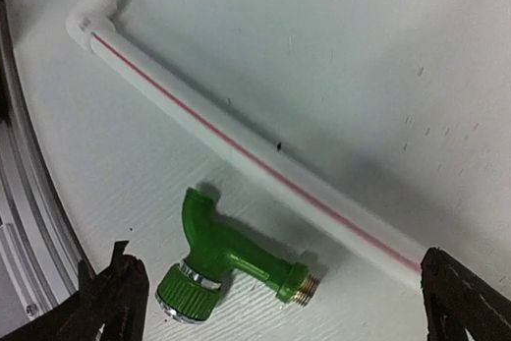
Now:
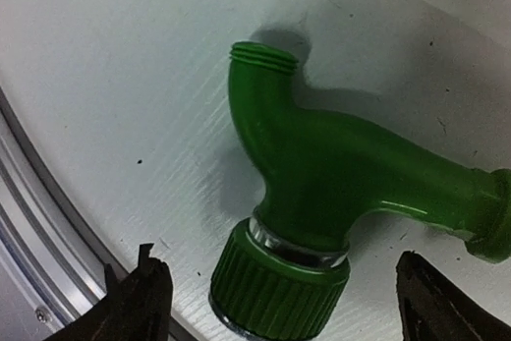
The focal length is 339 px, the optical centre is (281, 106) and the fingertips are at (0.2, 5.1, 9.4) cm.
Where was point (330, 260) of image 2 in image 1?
[214, 285]
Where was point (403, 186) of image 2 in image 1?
[248, 260]
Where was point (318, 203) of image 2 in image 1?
[211, 260]
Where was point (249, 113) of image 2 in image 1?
[188, 219]
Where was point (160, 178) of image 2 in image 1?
[141, 239]
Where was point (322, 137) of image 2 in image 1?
[216, 233]
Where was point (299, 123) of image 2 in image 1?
[208, 226]
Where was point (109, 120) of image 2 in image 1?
[118, 203]
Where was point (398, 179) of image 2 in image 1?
[246, 257]
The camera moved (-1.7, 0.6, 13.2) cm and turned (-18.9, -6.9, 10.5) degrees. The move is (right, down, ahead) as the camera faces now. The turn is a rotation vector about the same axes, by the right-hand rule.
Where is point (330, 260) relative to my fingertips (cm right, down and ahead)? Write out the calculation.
In image 1: (214, 285)
Lens distortion: too large to triangulate
Depth by eye: about 7.9 cm
Right of the camera: about 1.2 cm
Down from the camera: about 3.9 cm
From the fingertips = (right, down, depth) - fingertips = (1.2, 3.9, 7.9) - (0.2, 5.1, 9.4) = (1.0, -1.2, -1.5) cm
Would closing now pinch that exact spot? maybe
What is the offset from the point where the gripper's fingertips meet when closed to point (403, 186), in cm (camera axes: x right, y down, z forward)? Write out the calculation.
In image 1: (248, 260)
Lens distortion: too large to triangulate
Depth by eye: about 7.7 cm
Right of the camera: about 3.0 cm
Down from the camera: about 1.9 cm
From the fingertips = (right, down, depth) - fingertips = (3.0, 1.9, 7.7) - (0.2, 5.1, 9.4) = (2.8, -3.2, -1.7) cm
Would closing now pinch that exact spot? no
